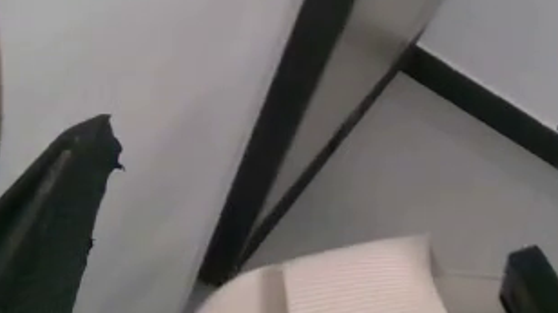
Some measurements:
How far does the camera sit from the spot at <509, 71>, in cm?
The spot at <509, 71> sits 130.3 centimetres from the camera.
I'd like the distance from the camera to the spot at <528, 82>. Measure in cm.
The camera sees the spot at <528, 82> at a depth of 129.6 centimetres.
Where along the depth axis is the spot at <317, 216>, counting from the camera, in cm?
The spot at <317, 216> lies at roughly 104.7 centimetres from the camera.
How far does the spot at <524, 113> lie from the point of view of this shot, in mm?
The spot at <524, 113> appears at a camera distance of 1333 millimetres.
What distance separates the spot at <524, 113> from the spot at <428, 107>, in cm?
Straight-line distance, the spot at <524, 113> to the spot at <428, 107>: 21.7 centimetres.
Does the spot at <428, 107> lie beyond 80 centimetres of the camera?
Yes.
